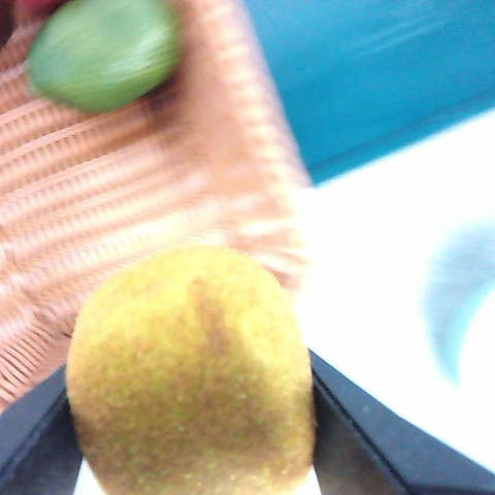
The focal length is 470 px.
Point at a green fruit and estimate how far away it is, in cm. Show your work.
Position in the image: (101, 54)
Edges: (29, 56), (178, 56)
Size in pixels = 178 - 29 = 149 px
Physical size ≈ 7.6 cm
Depth = focal length · physical size / size in pixels = 470 · 7.6 / 149 = 24.0 cm
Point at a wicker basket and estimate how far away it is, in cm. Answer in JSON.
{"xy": [17, 198], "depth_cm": 28.0}
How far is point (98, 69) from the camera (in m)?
0.23
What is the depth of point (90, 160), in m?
0.28
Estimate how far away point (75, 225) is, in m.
0.28
